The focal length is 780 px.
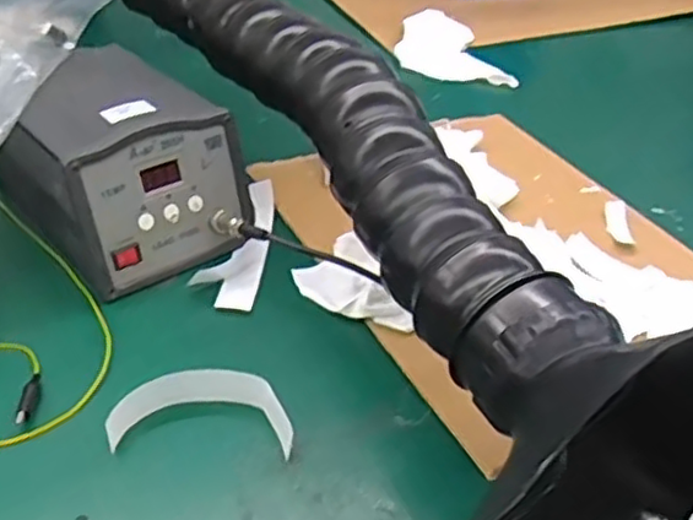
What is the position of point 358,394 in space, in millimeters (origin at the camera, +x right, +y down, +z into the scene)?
(7, 82, 470)

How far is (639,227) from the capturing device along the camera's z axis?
24.45 inches

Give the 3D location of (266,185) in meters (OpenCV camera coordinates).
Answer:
(-0.063, -0.058, 0.611)

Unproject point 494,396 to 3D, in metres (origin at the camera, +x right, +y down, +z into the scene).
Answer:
(0.073, 0.068, 0.385)

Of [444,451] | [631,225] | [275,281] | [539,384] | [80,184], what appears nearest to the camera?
[539,384]

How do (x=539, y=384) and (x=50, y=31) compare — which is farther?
(x=50, y=31)

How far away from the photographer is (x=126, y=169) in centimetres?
50.9

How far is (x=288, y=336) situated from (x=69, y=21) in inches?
11.95

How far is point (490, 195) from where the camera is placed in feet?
2.073

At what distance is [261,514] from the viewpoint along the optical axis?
0.394 metres

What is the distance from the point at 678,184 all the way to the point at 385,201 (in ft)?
1.740

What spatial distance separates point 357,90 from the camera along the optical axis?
50.5 centimetres

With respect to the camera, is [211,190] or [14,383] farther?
[211,190]

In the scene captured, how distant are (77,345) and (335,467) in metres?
0.184

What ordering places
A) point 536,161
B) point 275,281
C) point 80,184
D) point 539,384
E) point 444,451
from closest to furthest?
point 539,384
point 444,451
point 80,184
point 275,281
point 536,161

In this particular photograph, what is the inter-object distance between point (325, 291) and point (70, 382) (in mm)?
178

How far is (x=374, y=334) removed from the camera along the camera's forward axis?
511 mm

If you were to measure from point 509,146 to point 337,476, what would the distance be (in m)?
0.388

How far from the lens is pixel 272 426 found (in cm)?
43.6

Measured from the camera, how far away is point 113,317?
0.503m

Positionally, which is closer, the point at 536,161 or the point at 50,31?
the point at 50,31

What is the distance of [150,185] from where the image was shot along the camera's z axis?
526 mm

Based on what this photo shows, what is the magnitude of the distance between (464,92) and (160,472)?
561 mm
